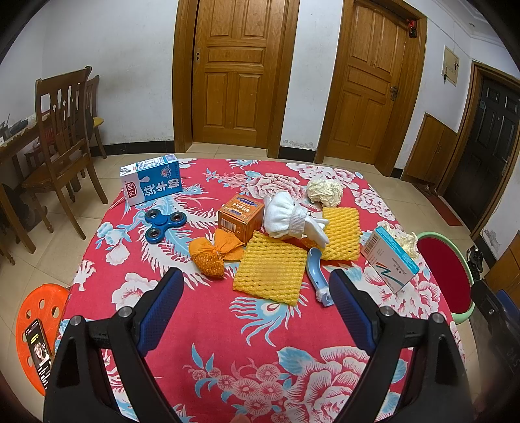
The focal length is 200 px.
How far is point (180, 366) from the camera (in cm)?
14.0
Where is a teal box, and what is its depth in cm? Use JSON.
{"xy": [154, 178], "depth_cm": 30.7}
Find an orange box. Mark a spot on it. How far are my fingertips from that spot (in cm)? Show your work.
Where the fingertips would meet: at (257, 267), depth ~ 13.1 cm
Orange box: at (240, 216), depth ~ 24.6 cm
Forward = object depth - fingertip depth = 24.6 - 13.1 = 11.5 cm
Right of the fingertips ~ -2.0 cm
Down from the fingertips ~ -3.3 cm
Total distance = sqrt(forward**2 + right**2 + down**2) = sqrt(11.5**2 + (-2.0)**2 + (-3.3)**2) = 12.1 cm
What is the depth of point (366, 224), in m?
0.329
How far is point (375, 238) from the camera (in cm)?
24.2
